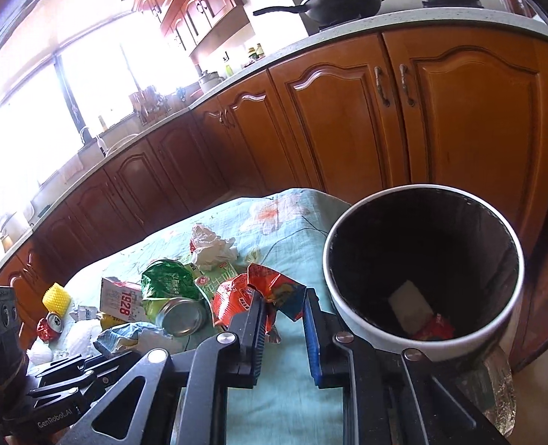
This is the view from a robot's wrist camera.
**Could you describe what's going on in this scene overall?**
This is a kitchen seen at a tilt, with a worktop running below wooden cupboards and bright windows off to the left. A jumble of cans, crumpled wrappers and other litter lies on a pale blue covering, next to a dark round container with a couple of items inside. Black gripper parts reach in from the bottom of the view.

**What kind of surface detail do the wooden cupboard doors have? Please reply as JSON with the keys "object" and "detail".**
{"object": "wooden cupboard doors", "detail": "raised panels with curved, arched tops"}

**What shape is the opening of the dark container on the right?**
Round

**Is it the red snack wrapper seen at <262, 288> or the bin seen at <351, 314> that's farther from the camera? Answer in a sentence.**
Checking the red snack wrapper seen at <262, 288> against the bin seen at <351, 314>, the farther from the camera turns out to be the bin.

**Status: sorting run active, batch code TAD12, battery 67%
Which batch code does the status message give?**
TAD12

